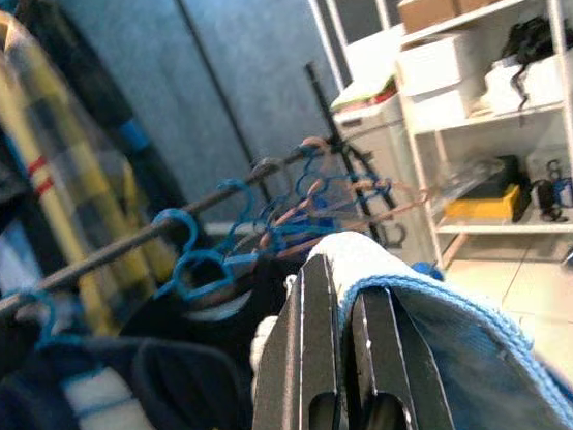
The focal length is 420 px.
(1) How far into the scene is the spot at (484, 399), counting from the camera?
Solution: 8.9 cm
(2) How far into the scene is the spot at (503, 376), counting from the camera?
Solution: 8.2 cm
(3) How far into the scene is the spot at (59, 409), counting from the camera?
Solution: 49.5 cm
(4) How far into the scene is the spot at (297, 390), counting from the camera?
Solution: 6.7 cm
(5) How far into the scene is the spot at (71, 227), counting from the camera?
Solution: 58.3 cm
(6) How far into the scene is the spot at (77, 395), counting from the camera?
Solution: 49.4 cm
